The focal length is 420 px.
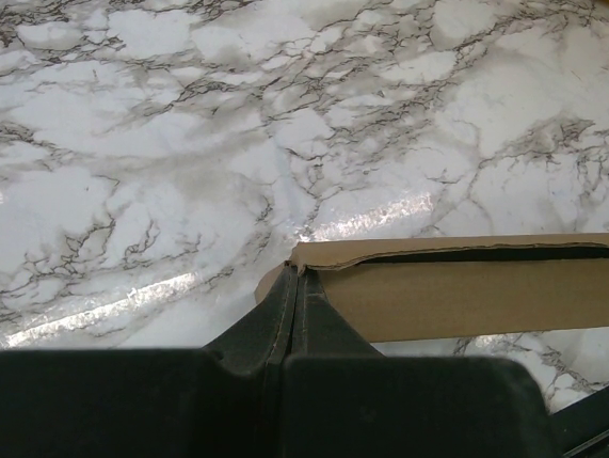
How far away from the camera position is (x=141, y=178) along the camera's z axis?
28.4 centimetres

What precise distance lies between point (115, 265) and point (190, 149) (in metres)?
0.092

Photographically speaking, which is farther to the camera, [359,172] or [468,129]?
[468,129]

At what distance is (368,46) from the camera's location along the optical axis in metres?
0.343

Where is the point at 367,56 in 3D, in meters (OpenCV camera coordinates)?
(0.052, -0.142, 0.340)

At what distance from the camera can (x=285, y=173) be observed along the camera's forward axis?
0.304m

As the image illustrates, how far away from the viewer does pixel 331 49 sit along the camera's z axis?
33.5cm

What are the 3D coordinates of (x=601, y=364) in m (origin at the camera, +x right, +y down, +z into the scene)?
(0.233, 0.107, 0.318)

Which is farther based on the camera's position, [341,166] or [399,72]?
[399,72]

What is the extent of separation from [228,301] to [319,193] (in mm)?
99

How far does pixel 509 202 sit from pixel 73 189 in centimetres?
32.4

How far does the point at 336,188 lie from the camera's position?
30.9cm

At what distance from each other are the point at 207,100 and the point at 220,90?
0.043 ft

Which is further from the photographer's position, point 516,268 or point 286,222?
point 286,222

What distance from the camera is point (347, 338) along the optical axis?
85 mm

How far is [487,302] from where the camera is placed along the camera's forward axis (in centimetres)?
16.9

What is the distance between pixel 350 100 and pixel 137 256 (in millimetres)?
195

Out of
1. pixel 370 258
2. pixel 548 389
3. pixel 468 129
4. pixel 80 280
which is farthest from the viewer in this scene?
pixel 468 129

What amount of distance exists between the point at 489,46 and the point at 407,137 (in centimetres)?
12.9

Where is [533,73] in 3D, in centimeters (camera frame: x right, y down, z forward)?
(21.0, -14.2, 37.1)

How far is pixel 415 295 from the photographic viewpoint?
16.1 centimetres

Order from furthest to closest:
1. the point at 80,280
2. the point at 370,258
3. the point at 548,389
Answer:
the point at 548,389 > the point at 80,280 > the point at 370,258

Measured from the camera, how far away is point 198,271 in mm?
278
